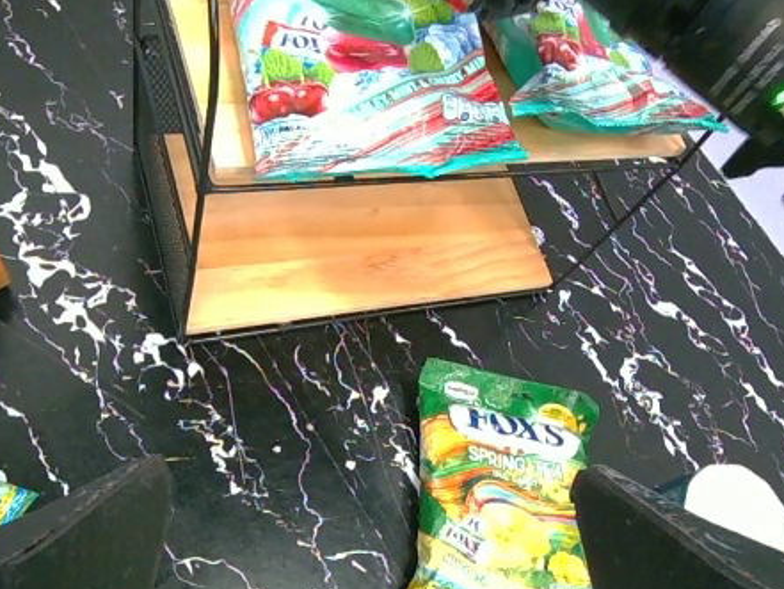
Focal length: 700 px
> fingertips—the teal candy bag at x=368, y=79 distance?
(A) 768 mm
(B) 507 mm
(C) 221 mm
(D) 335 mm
C
